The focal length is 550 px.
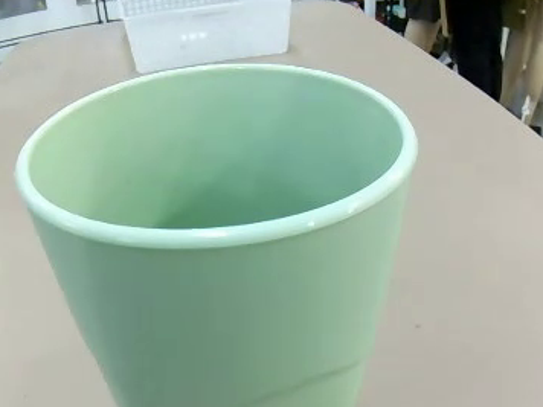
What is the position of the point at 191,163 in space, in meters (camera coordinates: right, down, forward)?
(-0.023, -0.012, 0.161)

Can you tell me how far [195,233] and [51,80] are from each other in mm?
657

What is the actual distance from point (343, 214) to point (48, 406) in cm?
21.4

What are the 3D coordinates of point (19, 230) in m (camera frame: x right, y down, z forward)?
(-0.182, 0.016, 0.373)

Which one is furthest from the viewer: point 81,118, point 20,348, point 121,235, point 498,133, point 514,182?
point 498,133

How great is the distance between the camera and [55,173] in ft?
0.41

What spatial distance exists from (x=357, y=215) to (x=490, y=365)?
20.6 centimetres

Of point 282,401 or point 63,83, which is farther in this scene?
point 63,83

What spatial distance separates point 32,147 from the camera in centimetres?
11.6

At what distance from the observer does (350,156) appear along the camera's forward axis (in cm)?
14.4

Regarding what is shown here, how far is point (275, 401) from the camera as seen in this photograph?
4.41 inches

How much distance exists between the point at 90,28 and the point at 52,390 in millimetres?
778

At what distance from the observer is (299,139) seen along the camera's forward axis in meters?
0.15

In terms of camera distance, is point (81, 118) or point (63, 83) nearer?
point (81, 118)

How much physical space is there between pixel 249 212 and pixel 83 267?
8.0 centimetres

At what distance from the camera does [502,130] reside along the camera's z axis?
49.3cm

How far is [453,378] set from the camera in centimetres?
25.2

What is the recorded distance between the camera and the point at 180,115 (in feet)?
0.51

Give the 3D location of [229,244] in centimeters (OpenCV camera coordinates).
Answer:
(-0.6, 0.6, 8.5)

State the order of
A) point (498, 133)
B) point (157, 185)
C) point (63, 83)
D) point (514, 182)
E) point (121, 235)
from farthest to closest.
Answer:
point (63, 83) → point (498, 133) → point (514, 182) → point (157, 185) → point (121, 235)

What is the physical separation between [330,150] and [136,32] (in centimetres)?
53.1

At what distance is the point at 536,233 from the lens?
1.160ft

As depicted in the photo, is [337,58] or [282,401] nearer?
[282,401]
